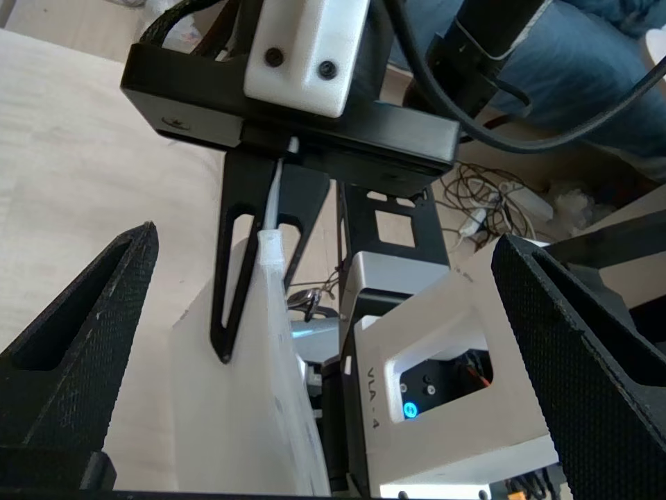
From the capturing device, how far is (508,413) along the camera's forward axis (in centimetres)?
31.0

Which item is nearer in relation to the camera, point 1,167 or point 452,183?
point 1,167

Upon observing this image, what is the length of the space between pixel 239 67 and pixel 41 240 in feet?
0.574

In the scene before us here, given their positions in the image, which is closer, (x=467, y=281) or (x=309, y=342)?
(x=467, y=281)

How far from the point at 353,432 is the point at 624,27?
186.1cm

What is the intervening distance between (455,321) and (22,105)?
35.6 centimetres

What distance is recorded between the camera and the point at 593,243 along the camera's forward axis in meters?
0.305

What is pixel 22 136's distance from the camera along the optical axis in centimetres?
26.6

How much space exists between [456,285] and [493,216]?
1.499 meters

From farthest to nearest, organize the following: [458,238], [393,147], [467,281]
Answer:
[458,238]
[467,281]
[393,147]

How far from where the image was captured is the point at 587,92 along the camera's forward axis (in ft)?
4.968

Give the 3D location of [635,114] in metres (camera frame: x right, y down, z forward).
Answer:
(0.973, -0.437, 1.549)

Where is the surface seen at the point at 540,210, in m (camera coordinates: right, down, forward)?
(0.852, -0.161, 1.945)

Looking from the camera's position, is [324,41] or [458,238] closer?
[324,41]

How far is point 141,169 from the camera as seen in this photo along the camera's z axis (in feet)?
0.970

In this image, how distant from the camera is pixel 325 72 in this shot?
137mm

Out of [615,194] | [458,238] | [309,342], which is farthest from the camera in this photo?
[615,194]

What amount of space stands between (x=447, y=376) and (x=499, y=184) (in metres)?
1.532

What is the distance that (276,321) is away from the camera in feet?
0.475

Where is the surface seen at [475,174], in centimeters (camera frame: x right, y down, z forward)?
(56.7, -30.3, 187.5)

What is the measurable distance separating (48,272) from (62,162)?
0.078m

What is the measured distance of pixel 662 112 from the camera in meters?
1.570

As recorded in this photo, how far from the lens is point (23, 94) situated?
0.923ft
